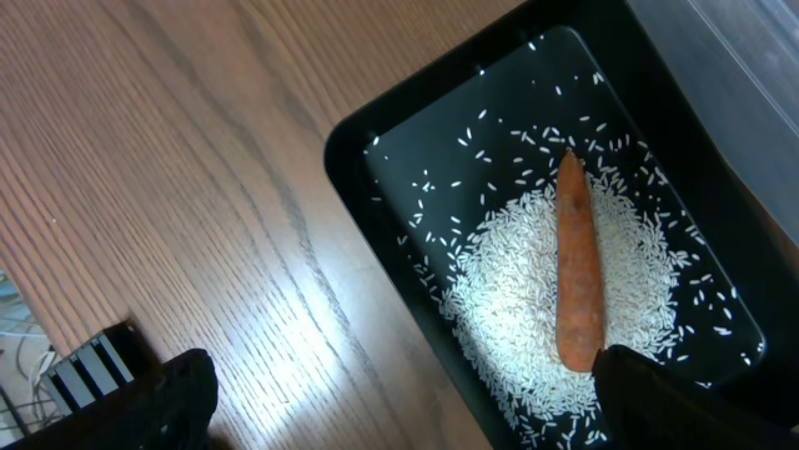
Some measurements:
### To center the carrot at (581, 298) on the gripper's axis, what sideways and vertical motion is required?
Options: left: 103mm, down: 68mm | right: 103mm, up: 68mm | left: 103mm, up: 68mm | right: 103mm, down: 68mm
right: 103mm, down: 68mm

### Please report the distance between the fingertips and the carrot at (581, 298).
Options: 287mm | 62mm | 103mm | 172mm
172mm

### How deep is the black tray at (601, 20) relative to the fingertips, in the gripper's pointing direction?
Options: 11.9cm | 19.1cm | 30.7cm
19.1cm

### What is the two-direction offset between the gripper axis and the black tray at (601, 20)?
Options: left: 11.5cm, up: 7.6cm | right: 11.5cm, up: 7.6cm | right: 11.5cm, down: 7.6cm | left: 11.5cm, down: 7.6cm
right: 11.5cm, up: 7.6cm

